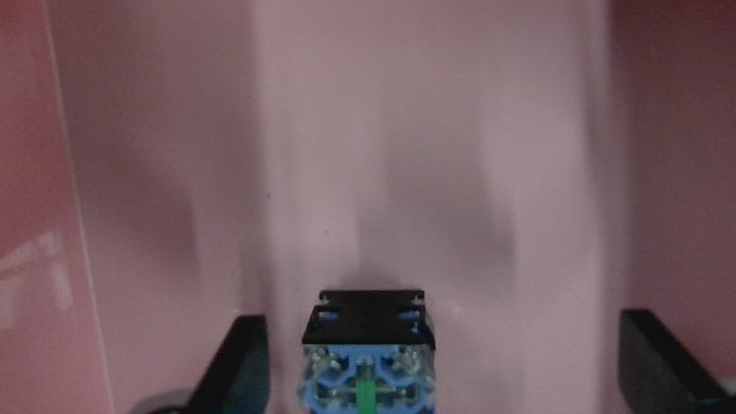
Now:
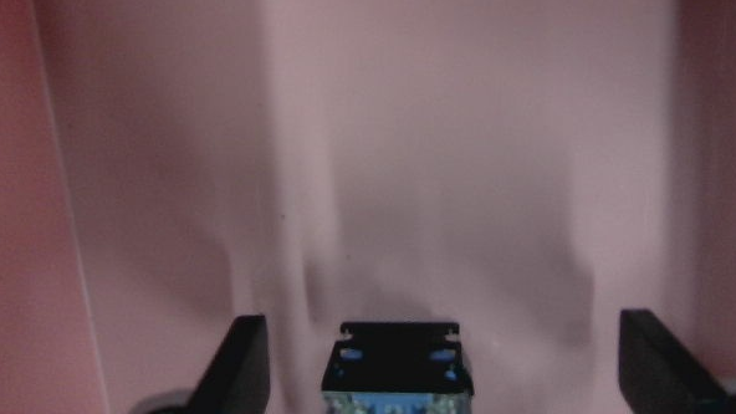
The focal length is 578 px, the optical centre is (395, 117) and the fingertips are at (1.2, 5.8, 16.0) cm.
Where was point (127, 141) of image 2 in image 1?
[128, 128]
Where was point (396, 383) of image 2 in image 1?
[368, 337]
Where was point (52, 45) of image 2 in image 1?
[63, 42]
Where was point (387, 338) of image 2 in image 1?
[360, 303]
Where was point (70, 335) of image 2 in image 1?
[74, 304]
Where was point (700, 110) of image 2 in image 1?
[631, 106]
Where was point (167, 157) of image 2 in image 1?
[164, 143]
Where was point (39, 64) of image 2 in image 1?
[50, 59]
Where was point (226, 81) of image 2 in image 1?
[219, 76]
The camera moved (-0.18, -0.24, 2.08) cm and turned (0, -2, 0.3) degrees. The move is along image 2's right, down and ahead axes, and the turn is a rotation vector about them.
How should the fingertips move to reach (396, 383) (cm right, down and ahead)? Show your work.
Same point in image 1: (368, 337)
Lens distortion: small
With the camera's turn undone = (368, 337) rotated by (0, 2, -0.3) degrees = (389, 337)
Parallax in y = 337 - 383 = -46 px
Pixels from centre = 337 - 117 = 220 px
Depth = (focal length * move down - pixels from centre * move ahead) / parallax = (578 * (-0.24) - 220 * 2.08) / (-46) = (-138.72 - 457.6) / (-46) = -596.32 / (-46) = 13.0 cm
Right of the camera = (x - centre x) * depth / focal length = (396 - 395) * 13.0 / 578 = 0.0 cm
Down from the camera = (y - centre y) * depth / focal length = (383 - 117) * 13.0 / 578 = 6.0 cm
From the fingertips = (right, down, depth) - fingertips = (0.0, 6.0, 13.0) - (1.2, 5.8, 16.0) = (-1.2, 0.2, -3.0) cm
Between the fingers? maybe
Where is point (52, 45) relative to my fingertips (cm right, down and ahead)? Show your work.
Same point in image 1: (63, 42)
Lens distortion: small
With the camera's turn undone = (63, 42) rotated by (0, 2, -0.3) degrees = (89, 45)
Parallax in x = 89 - 52 = 37 px
Pixels from centre = 89 - 395 = -306 px
Depth = (focal length * move right - pixels from centre * move ahead) / parallax = (578 * (-0.18) - (-306) * 2.08) / 37 = (-104.04 - (-636.48)) / 37 = 532.44 / 37 = 14.4 cm
Right of the camera = (x - centre x) * depth / focal length = (52 - 395) * 14.4 / 578 = -8.5 cm
Down from the camera = (y - centre y) * depth / focal length = (45 - 117) * 14.4 / 578 = -1.8 cm
From the fingertips = (right, down, depth) - fingertips = (-8.5, -1.8, 14.4) - (1.2, 5.8, 16.0) = (-9.7, -7.6, -1.6) cm
Between the fingers? no
